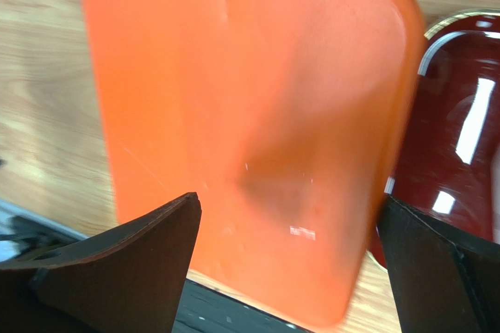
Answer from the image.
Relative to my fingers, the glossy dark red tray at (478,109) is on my right.
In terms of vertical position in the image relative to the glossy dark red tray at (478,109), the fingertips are further down.
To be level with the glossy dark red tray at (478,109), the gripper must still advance 54 millimeters.
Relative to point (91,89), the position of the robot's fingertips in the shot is lower.
